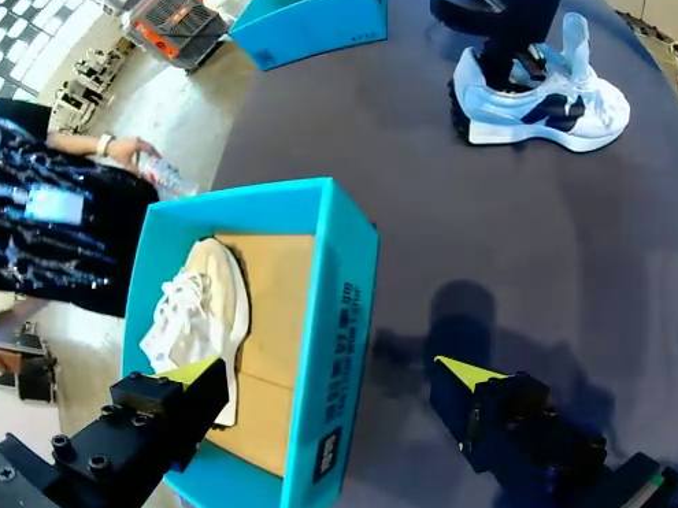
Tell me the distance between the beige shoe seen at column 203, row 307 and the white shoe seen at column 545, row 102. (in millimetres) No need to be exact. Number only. 497
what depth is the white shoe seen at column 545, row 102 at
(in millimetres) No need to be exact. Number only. 236
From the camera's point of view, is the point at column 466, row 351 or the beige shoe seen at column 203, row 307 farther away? beige shoe seen at column 203, row 307
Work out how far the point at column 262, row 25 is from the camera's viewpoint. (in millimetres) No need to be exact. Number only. 429
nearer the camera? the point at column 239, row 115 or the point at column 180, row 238 point at column 180, row 238
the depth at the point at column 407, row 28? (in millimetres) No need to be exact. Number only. 444
